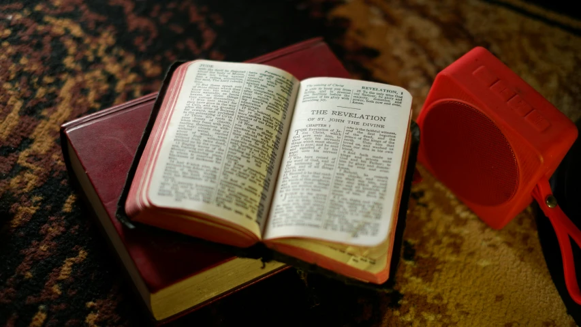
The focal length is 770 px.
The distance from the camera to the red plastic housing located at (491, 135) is 564 mm.
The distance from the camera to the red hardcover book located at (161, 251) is 522 mm.
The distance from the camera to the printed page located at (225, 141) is 518 mm.
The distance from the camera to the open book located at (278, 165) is 528 mm.
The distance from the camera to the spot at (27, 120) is 657 mm.
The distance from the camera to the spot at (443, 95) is 584 mm.
